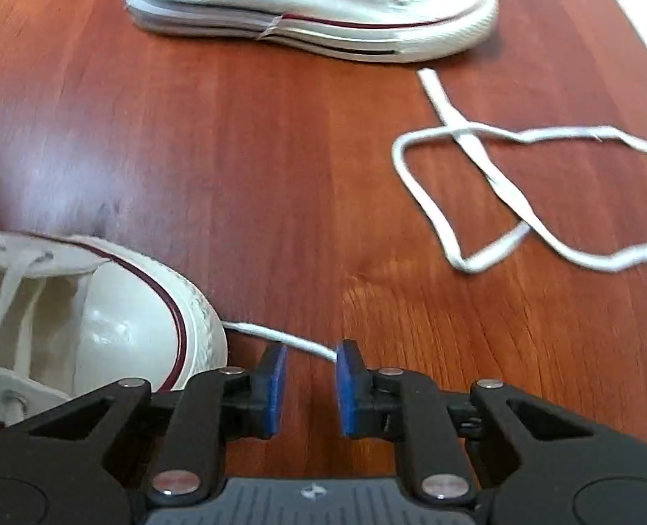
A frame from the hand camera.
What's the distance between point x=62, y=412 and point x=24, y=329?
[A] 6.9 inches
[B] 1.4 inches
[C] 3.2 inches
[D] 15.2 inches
C
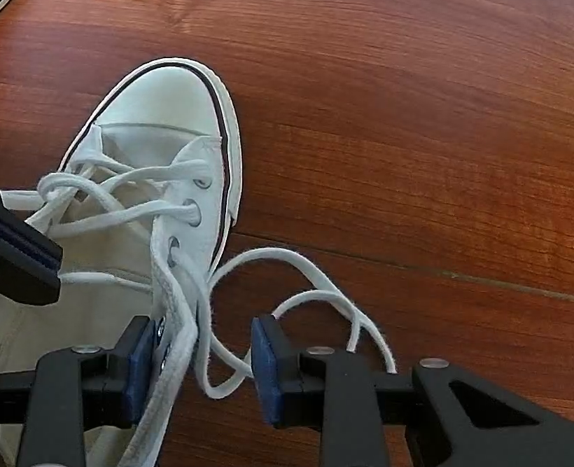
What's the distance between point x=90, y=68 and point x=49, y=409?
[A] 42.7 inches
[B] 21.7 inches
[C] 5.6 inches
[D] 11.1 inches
D
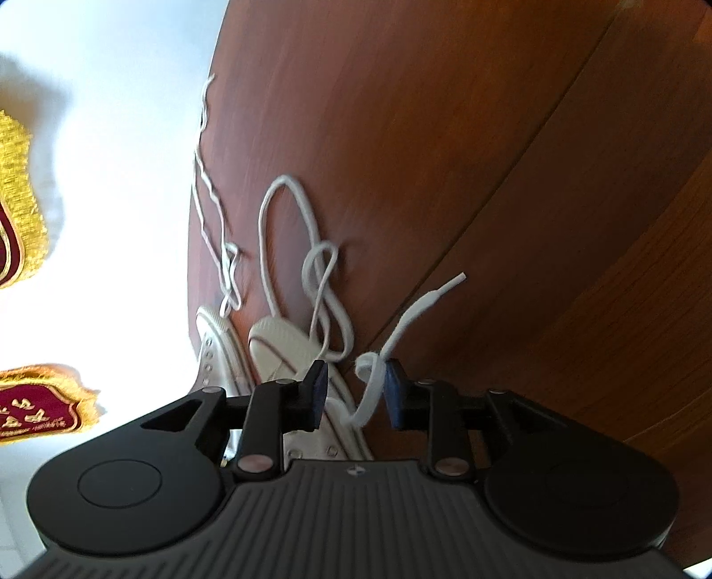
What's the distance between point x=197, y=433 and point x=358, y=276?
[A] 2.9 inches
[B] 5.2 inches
B
